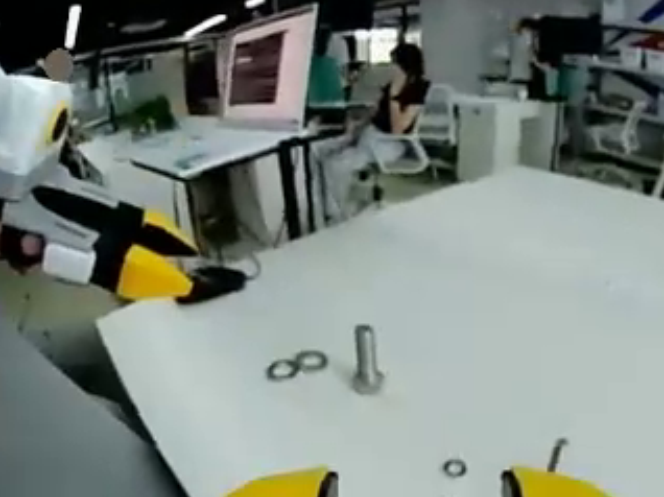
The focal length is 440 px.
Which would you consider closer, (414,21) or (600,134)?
(600,134)

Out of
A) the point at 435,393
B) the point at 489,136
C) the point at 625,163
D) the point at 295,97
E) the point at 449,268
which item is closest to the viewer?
the point at 435,393

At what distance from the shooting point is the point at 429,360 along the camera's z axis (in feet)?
1.459

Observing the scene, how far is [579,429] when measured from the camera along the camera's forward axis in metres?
0.319

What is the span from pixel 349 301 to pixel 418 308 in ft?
0.298

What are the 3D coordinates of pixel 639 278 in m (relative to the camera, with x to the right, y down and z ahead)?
(0.464, 0.040, 0.552)

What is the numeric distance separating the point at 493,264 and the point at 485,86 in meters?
5.505

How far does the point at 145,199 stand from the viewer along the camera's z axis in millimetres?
1989

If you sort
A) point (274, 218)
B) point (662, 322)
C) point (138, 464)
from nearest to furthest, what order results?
point (138, 464)
point (662, 322)
point (274, 218)

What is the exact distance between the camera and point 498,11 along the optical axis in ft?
16.630

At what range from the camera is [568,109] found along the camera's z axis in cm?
376.4

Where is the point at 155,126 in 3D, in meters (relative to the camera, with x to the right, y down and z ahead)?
(-1.330, -0.910, 3.023)

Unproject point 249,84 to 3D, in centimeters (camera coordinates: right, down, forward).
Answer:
(-19.2, -36.5, 93.0)

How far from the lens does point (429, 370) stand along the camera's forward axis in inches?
16.86

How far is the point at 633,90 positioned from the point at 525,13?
1.799 metres

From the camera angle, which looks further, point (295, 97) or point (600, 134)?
point (600, 134)

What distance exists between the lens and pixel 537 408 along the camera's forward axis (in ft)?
1.161

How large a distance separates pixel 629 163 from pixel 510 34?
8.259ft

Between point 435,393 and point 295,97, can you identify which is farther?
point 295,97

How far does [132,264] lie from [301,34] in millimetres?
682

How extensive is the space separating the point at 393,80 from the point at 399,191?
38.61 inches

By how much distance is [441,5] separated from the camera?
5596mm

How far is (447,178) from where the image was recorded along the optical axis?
376.4 centimetres
